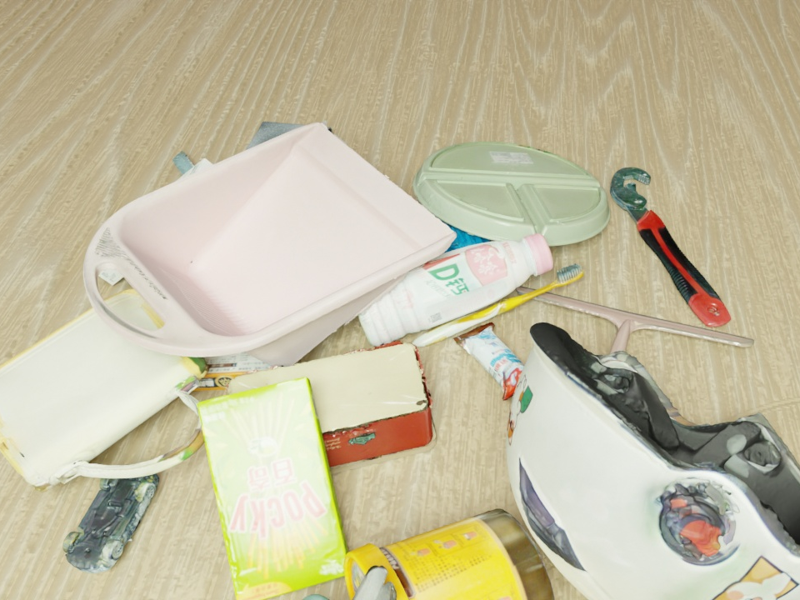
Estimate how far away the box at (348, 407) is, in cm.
66.2
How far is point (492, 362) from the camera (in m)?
0.719
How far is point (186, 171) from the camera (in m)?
0.794
